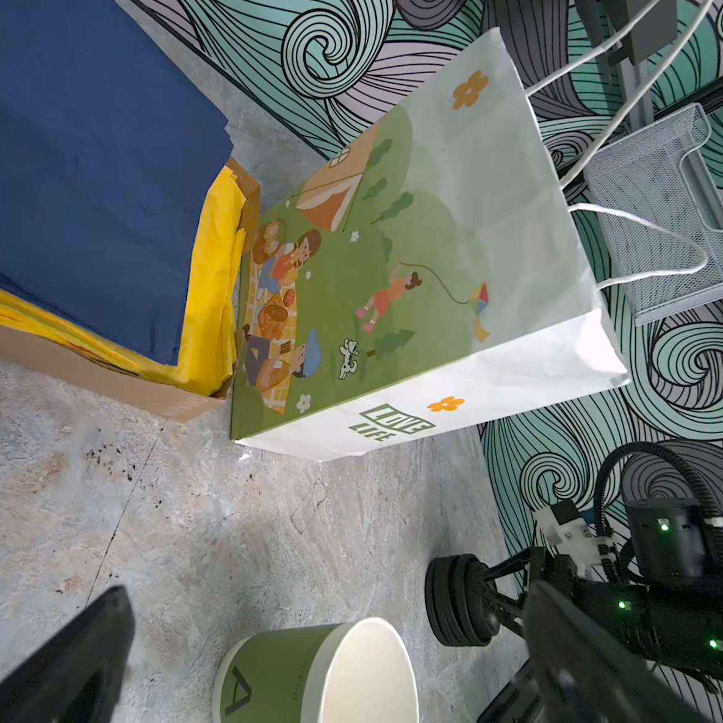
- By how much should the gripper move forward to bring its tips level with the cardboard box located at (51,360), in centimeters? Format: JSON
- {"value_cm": 14.7}
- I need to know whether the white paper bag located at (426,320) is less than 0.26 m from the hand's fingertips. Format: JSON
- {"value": true}
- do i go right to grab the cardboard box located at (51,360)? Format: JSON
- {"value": false}
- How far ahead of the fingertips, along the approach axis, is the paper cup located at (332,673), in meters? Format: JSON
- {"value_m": 0.071}
